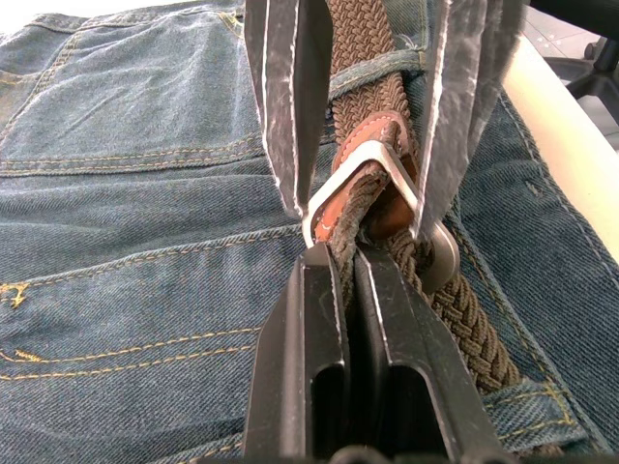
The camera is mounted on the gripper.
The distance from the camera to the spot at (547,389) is 9.5 centimeters.
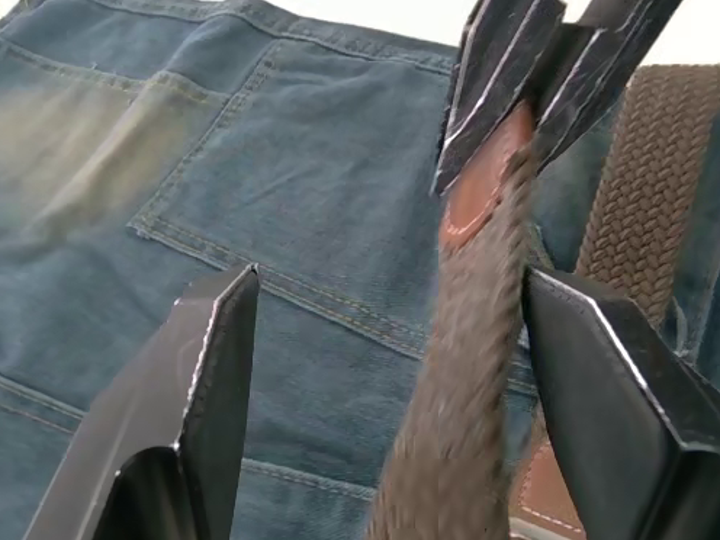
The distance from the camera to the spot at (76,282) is 25.0 centimeters.
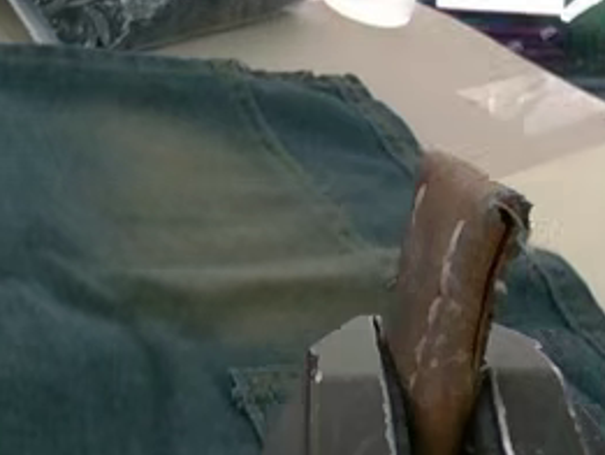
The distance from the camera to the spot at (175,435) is 23.3 centimeters.
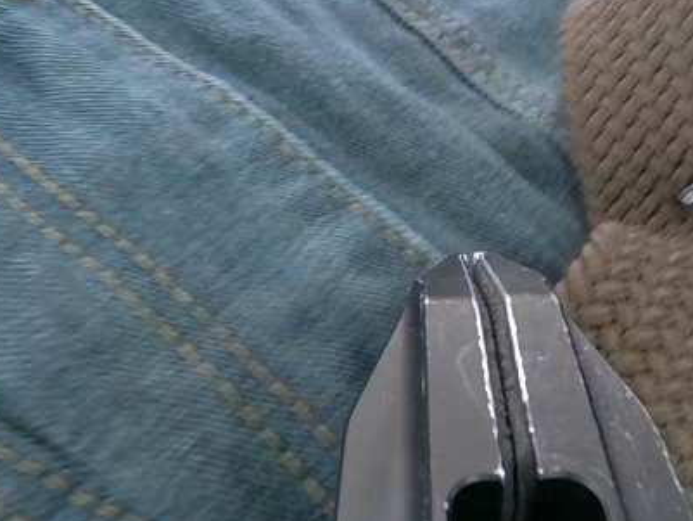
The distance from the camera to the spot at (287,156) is 12.0 centimeters.
